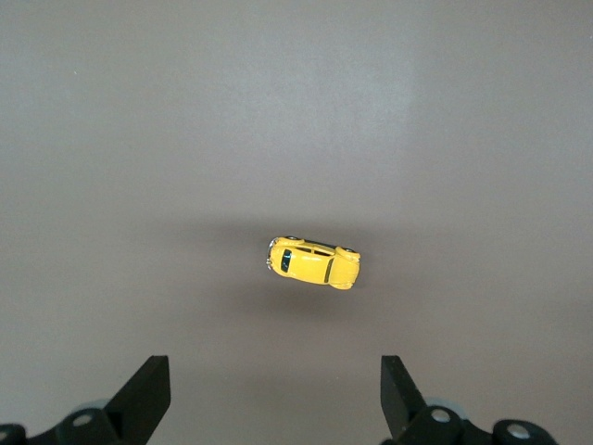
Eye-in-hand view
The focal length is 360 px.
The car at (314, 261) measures 48 millimeters across.
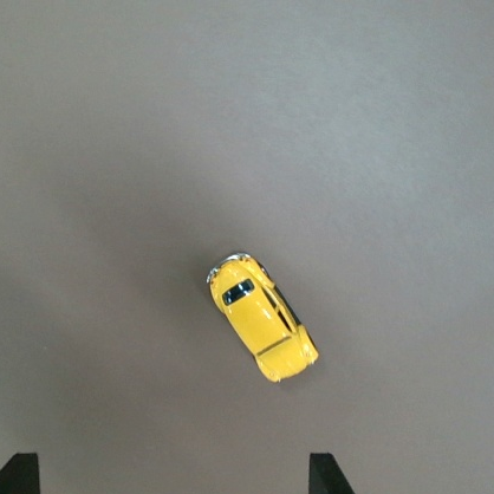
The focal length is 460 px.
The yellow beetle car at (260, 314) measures 46 millimeters across.
